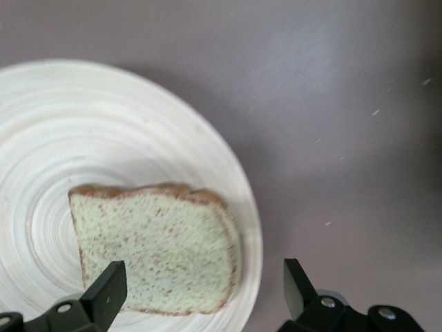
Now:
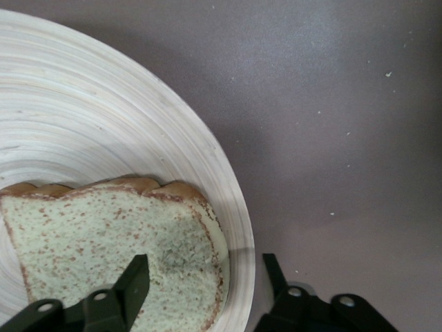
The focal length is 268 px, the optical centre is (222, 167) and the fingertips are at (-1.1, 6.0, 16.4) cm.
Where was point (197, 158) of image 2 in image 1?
[220, 172]
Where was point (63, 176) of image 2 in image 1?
[116, 180]
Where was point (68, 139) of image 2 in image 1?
[122, 153]
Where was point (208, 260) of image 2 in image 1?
[225, 251]
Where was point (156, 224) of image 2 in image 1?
[187, 221]
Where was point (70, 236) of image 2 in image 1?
[119, 228]
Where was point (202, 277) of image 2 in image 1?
[220, 264]
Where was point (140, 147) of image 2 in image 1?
[177, 162]
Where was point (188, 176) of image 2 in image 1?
[213, 185]
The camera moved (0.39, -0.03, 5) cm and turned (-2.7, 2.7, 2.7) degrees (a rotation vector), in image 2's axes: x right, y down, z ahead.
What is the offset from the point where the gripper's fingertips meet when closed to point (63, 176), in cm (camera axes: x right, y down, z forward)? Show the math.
Same point in image 1: (116, 180)
Lens distortion: small
With the camera's turn undone = (116, 180) rotated by (2.7, -2.7, -2.7) degrees = (102, 173)
Disparity in x = 102 - 63 = 39 px
Pixels from centre = 102 - 222 = -120 px
Depth = (focal length × move right - pixels from centre × move ahead) / disparity = (268 × 0.39 - (-120) × 5) / 39 = (104.52 - (-600)) / 39 = 704.52 / 39 = 18.1 cm
Right of the camera = (x - centre x) × depth / focal length = (63 - 222) × 18.1 / 268 = -10.7 cm
Down from the camera = (y - centre y) × depth / focal length = (176 - 167) × 18.1 / 268 = 0.6 cm
From the fingertips = (right, down, depth) - fingertips = (-10.7, 0.6, 18.1) - (-1.1, 6.0, 16.4) = (-9.6, -5.4, 1.7) cm
Between the fingers? no
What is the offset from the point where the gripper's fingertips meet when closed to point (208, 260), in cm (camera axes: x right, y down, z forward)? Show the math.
Same point in image 1: (225, 251)
Lens distortion: small
With the camera's turn undone = (225, 251) rotated by (2.7, -2.7, -2.7) degrees = (216, 237)
Disparity in y = 237 - 260 = -23 px
Pixels from centre = 237 - 167 = 70 px
Depth = (focal length × move down - pixels from centre × move ahead) / disparity = (268 × (-0.03) - 70 × 5) / (-23) = (-8.04 - 350) / (-23) = -358.04 / (-23) = 15.6 cm
Right of the camera = (x - centre x) × depth / focal length = (208 - 222) × 15.6 / 268 = -0.8 cm
Down from the camera = (y - centre y) × depth / focal length = (260 - 167) × 15.6 / 268 = 5.4 cm
From the fingertips = (right, down, depth) - fingertips = (-0.8, 5.4, 15.6) - (-1.1, 6.0, 16.4) = (0.3, -0.6, -0.8) cm
Between the fingers? yes
